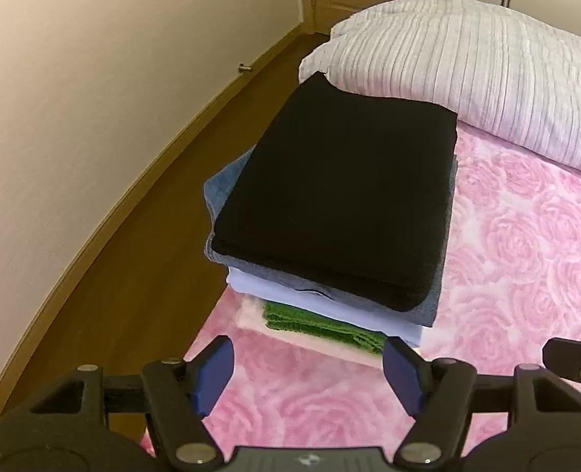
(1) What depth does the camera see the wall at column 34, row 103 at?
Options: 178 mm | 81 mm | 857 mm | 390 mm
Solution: 857 mm
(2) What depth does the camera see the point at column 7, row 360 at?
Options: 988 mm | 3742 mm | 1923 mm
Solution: 988 mm
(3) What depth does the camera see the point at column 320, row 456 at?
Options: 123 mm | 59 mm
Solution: 59 mm
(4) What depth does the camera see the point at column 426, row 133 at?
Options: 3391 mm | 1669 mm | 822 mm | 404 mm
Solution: 404 mm
